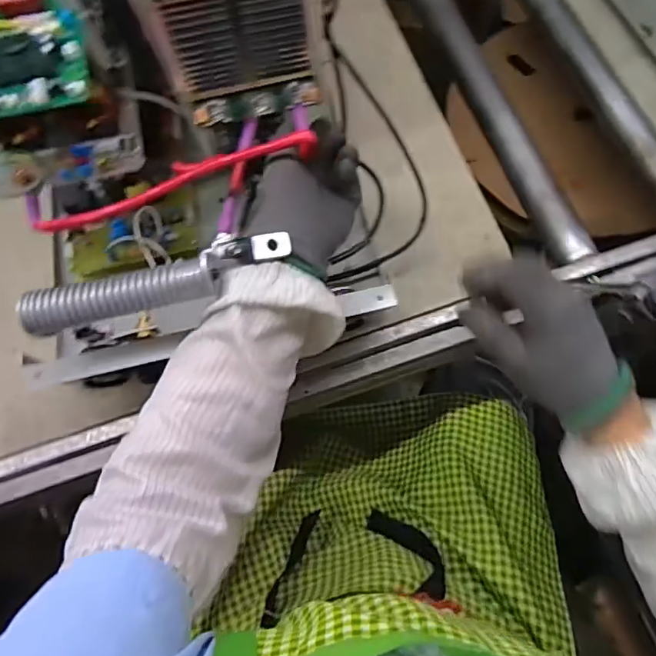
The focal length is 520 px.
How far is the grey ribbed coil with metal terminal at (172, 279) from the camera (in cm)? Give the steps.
Opposite edges: (19, 321), (293, 248)
True size ≈ 21.4 cm
Apparent size = √((293 − 19)² + (321 − 248)²) = 284 px
Distance from the camera = focal length × true size / apparent size = 520 × 21.4 / 284 = 39.2 cm
